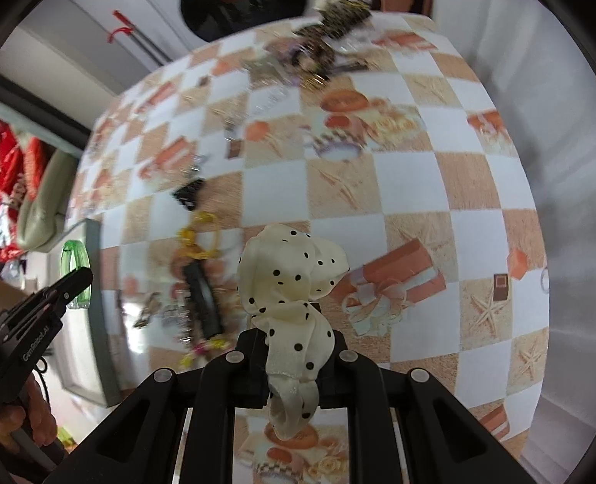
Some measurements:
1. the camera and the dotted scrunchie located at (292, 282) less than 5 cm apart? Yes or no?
No.
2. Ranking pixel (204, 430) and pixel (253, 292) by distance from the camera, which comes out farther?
pixel (253, 292)
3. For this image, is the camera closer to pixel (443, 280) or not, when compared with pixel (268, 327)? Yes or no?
No.
